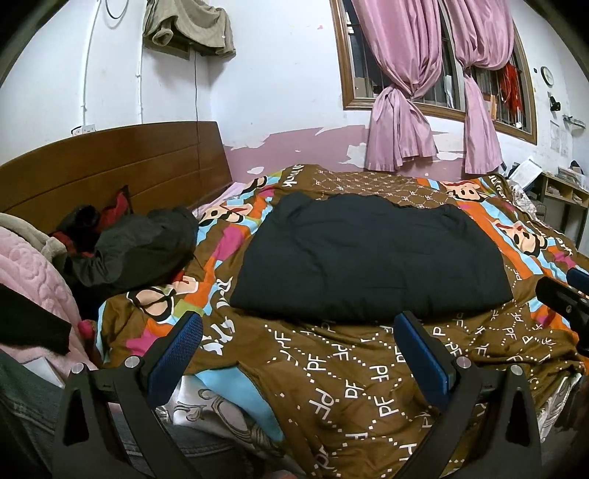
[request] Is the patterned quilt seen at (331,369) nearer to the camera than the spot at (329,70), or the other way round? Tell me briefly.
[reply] Looks like the patterned quilt seen at (331,369).
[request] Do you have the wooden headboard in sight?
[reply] Yes.
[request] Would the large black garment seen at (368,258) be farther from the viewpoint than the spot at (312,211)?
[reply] No.
